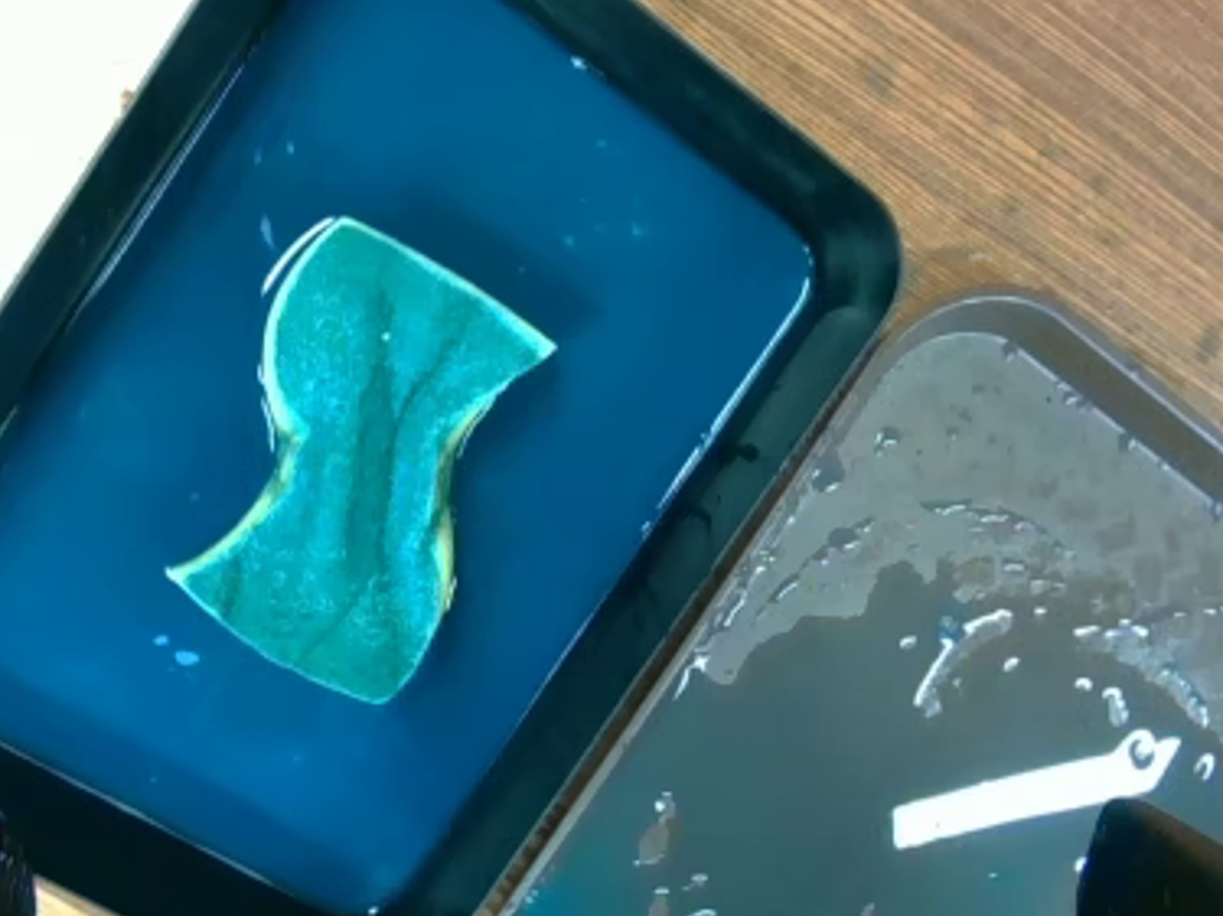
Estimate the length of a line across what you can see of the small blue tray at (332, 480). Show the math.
Real size ≈ 27.7 cm
Endpoints: (71, 887), (638, 8)
Apparent size = √((638 − 71)² + (887 − 8)²) = 1046 px
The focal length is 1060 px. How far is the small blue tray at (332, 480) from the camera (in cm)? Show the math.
Depth = focal length × real size ÷ apparent size = 1060 × 27.7 ÷ 1046 = 28.1 cm
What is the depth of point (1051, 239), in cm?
33.3
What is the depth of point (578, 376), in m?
0.311
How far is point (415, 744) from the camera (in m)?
0.321
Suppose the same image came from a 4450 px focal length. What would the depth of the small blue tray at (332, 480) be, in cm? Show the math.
Depth = focal length × real size ÷ apparent size = 4450 × 27.7 ÷ 1046 = 117.8 cm
